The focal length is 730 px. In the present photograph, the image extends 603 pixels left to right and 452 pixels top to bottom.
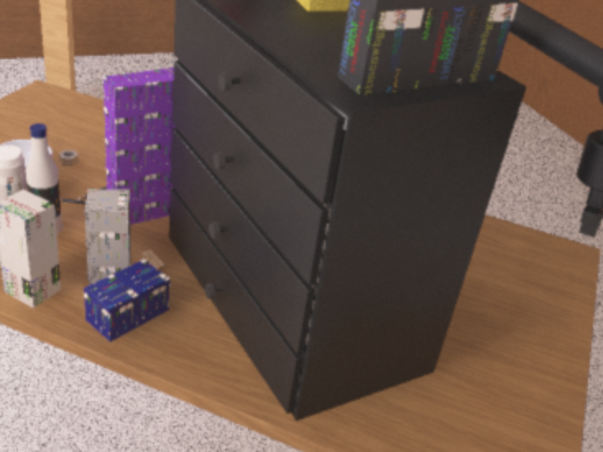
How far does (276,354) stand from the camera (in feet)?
3.70

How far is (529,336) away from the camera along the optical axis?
1.39m

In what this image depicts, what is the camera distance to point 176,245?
4.742ft

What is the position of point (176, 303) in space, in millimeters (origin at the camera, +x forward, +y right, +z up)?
(1332, -230, -142)

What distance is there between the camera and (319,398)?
1.14m

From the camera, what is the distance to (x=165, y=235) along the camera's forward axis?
149.8 cm

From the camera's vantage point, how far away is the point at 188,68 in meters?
1.22

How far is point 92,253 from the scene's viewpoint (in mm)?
1278

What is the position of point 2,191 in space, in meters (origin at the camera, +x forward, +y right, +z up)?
(1.432, -0.598, 0.069)

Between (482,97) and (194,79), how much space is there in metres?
0.49

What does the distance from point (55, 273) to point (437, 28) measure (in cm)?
79.2

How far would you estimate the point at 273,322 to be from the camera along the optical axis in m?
1.13

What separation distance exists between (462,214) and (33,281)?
0.73 m

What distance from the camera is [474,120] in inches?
37.79

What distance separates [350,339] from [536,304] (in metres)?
0.54

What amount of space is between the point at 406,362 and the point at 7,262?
704 mm

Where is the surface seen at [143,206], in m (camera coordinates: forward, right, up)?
(1.507, -0.329, 0.041)

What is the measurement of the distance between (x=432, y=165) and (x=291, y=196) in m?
0.19
